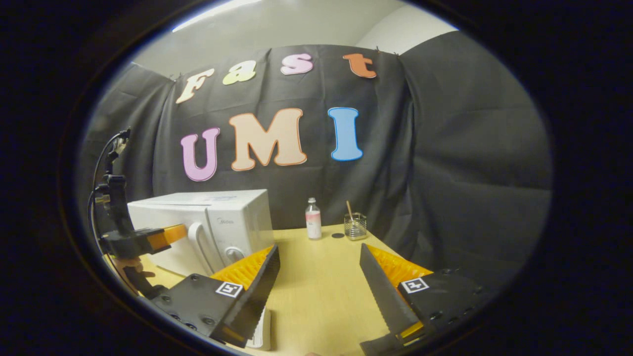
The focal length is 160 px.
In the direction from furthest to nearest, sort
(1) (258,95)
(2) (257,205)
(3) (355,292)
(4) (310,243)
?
1. (1) (258,95)
2. (4) (310,243)
3. (2) (257,205)
4. (3) (355,292)

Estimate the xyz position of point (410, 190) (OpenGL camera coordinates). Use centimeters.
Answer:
(50.8, -5.5, -77.2)

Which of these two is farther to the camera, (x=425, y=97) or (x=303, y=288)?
(x=425, y=97)

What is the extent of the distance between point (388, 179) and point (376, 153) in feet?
0.547

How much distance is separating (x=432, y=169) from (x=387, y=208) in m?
0.331

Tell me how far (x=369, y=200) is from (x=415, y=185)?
276mm

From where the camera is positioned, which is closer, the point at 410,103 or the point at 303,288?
the point at 303,288

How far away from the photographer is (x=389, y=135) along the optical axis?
0.713 m

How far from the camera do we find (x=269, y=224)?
49.8cm

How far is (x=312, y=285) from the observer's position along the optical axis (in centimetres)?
32.0

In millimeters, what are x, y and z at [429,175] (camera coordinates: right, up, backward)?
(551, 33, -652)

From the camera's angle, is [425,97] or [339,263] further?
[425,97]

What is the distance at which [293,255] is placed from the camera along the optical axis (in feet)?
1.587

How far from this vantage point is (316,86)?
68.4 cm

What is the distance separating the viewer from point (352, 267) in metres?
0.390

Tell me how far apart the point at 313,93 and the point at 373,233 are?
0.882 metres

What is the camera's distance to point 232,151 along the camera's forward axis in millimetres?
673

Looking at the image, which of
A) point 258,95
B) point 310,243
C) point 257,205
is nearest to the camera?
point 257,205

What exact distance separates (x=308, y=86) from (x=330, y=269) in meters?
0.885

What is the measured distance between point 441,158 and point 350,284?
2.261 feet

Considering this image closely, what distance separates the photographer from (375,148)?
72.5 cm

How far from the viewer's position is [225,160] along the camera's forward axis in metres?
0.673

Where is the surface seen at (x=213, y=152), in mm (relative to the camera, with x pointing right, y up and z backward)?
(-517, 167, -661)
